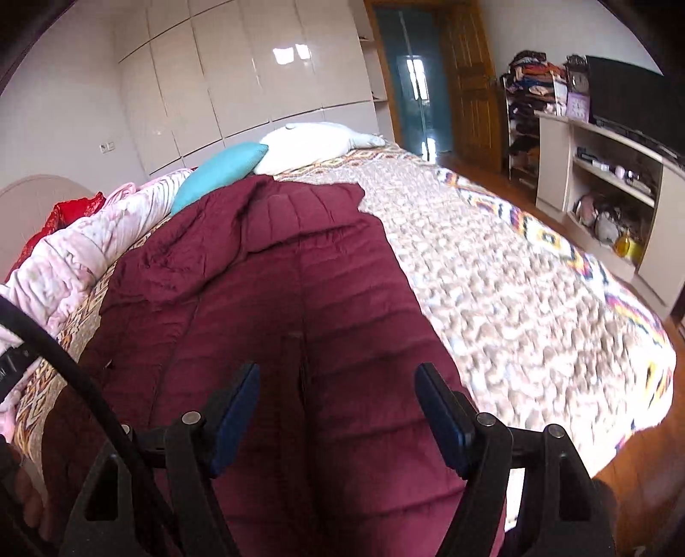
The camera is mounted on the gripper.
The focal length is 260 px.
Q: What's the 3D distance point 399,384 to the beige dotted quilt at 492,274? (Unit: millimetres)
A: approximately 173 mm
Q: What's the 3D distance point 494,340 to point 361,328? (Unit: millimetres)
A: approximately 111 mm
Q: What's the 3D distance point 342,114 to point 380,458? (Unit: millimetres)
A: approximately 2287 mm
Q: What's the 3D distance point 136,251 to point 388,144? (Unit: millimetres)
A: approximately 997 mm
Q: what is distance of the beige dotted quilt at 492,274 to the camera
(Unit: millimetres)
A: approximately 245 mm
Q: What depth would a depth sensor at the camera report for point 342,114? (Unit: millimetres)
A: approximately 1790 mm
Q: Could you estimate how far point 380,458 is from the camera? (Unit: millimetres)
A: approximately 125 mm
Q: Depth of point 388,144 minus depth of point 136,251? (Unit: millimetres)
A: approximately 582 mm
